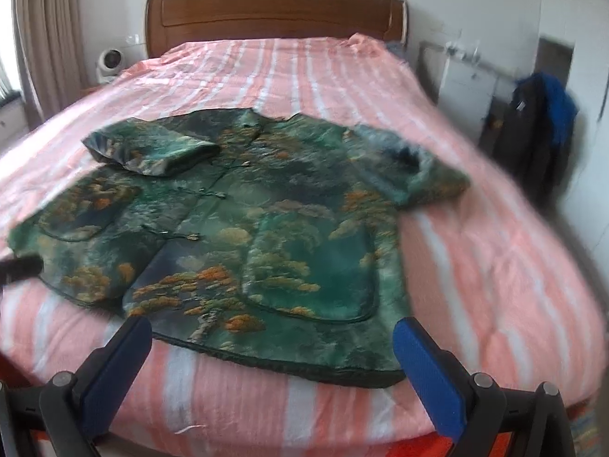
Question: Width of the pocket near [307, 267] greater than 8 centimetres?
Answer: Yes

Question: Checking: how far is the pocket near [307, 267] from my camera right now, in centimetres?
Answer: About 32.4 centimetres from the camera.

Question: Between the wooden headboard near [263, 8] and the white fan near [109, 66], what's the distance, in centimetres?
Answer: Roughly 122.7 centimetres.

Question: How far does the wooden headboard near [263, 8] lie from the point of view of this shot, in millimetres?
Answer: The depth is 1441 millimetres.

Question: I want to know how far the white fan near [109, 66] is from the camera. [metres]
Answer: The depth is 1.635 metres.

